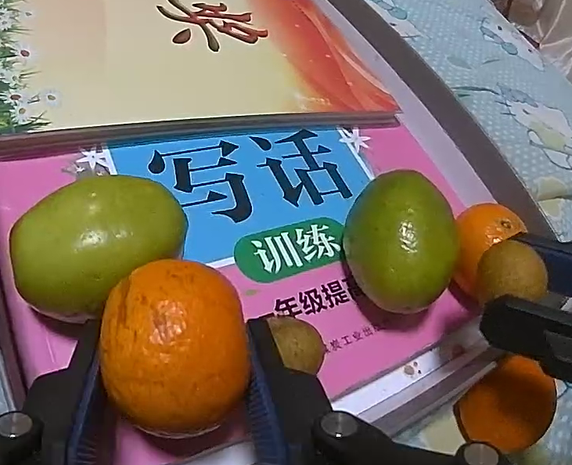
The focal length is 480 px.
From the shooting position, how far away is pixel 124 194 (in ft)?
0.40

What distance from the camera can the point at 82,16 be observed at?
0.20 meters

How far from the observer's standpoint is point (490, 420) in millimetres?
156

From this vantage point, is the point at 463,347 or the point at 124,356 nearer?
the point at 124,356

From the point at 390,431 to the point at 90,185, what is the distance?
0.11 meters

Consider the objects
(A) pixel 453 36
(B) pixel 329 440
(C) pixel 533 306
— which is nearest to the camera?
(B) pixel 329 440

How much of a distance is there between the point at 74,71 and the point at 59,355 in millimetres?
118

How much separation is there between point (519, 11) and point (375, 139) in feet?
4.80

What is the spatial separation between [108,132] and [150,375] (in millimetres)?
111

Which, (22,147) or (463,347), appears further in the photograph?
(463,347)

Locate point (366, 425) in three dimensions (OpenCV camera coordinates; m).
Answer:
(0.016, 0.035, 0.083)

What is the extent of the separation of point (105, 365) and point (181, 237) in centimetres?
4.6

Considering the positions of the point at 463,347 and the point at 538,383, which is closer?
the point at 538,383

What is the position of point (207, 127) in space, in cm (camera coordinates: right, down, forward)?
(-3.2, -4.3, 19.3)

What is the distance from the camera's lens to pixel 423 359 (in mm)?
174

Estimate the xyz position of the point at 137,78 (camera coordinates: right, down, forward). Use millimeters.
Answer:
(-61, -65, 187)

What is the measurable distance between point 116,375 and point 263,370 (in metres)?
0.03

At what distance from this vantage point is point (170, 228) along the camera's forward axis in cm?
12.6

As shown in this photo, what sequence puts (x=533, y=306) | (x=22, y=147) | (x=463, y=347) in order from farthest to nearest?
(x=463, y=347) → (x=22, y=147) → (x=533, y=306)

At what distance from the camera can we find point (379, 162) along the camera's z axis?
0.23m

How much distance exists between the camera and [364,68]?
258 millimetres

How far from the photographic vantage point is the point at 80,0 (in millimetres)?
206

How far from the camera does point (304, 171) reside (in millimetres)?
205
